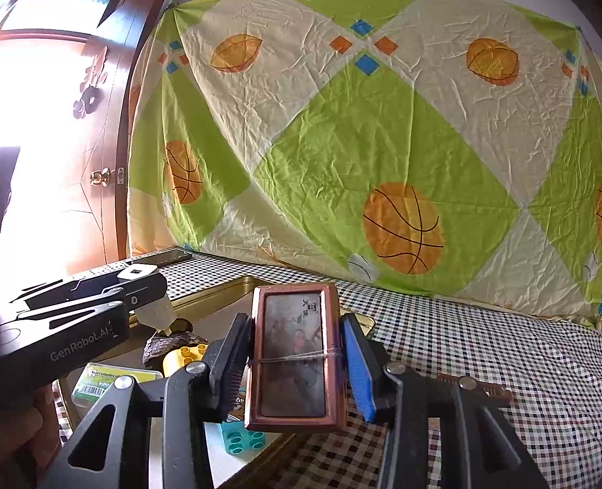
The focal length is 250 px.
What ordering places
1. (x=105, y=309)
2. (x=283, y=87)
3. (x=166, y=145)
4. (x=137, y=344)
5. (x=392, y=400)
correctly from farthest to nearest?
(x=166, y=145), (x=283, y=87), (x=137, y=344), (x=105, y=309), (x=392, y=400)

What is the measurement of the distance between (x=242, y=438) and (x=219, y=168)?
524mm

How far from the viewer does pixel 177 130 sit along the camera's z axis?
1.751 feet

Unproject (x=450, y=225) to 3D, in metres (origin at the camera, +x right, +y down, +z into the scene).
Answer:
(0.261, -0.035, 0.382)

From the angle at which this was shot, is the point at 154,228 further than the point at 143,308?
Yes

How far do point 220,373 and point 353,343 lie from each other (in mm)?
52

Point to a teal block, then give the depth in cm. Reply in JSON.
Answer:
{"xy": [246, 436], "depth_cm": 12.9}

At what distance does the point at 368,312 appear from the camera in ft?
1.259

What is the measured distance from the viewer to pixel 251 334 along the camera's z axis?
111 millimetres

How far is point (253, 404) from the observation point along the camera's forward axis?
0.089 meters

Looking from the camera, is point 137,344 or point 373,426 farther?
point 137,344

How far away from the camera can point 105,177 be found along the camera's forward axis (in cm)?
61.7

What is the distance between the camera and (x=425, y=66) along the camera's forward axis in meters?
0.335

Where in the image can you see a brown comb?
[495, 390]

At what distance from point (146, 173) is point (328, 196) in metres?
0.531

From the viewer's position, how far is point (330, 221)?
1.521 feet

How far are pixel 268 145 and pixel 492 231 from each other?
1.487 feet

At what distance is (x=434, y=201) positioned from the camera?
1.264 ft

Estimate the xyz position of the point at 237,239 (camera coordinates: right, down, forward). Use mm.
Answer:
(-144, -12, 556)
